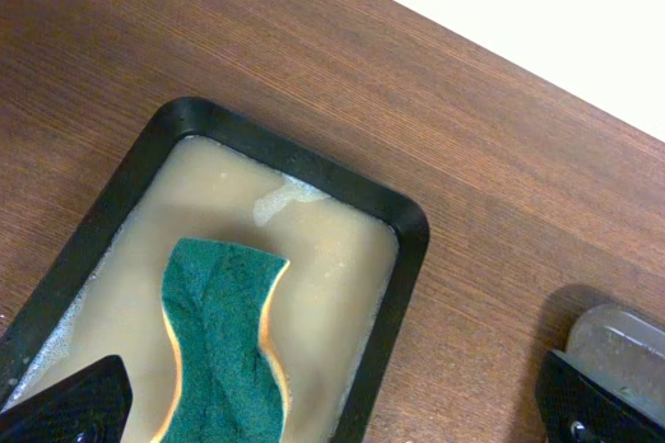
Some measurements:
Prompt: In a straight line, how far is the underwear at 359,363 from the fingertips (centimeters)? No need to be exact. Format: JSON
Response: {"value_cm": null}

Prompt: Does the photo show a small tray? Format: JSON
Response: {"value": true}

